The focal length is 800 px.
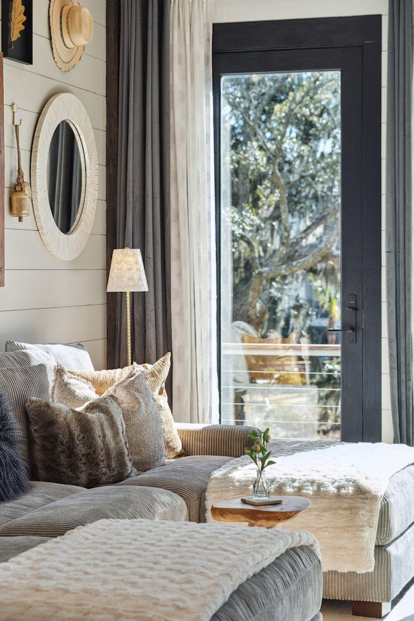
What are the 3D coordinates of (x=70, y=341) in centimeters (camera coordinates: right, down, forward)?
(-73, 17, 432)

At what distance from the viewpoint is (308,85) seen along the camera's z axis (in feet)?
15.2

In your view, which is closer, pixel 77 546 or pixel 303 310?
pixel 77 546

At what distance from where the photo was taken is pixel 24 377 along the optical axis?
312cm

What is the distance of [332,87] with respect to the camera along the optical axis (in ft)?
15.1

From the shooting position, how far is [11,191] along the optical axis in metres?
3.74

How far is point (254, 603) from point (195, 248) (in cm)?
300

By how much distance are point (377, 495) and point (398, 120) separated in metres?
2.31

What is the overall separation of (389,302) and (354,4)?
169 centimetres

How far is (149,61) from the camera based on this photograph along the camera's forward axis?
4.65 metres

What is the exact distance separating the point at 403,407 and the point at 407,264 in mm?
780

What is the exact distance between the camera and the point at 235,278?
4.79 meters

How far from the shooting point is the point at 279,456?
3.41 m

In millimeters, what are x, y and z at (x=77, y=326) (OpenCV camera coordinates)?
(-714, 87, 4406)

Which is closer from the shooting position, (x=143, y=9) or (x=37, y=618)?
(x=37, y=618)

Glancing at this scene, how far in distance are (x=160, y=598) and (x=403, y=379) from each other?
300 cm

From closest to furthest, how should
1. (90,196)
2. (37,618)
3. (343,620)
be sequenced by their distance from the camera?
(37,618) → (343,620) → (90,196)

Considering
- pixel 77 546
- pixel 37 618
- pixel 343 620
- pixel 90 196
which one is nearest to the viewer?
pixel 37 618

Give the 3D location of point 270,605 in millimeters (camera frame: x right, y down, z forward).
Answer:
(146, 682, 1854)

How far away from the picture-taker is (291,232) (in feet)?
15.5

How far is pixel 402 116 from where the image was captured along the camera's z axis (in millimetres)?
4367

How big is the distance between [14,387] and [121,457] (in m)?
0.50

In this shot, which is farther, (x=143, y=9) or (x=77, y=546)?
(x=143, y=9)
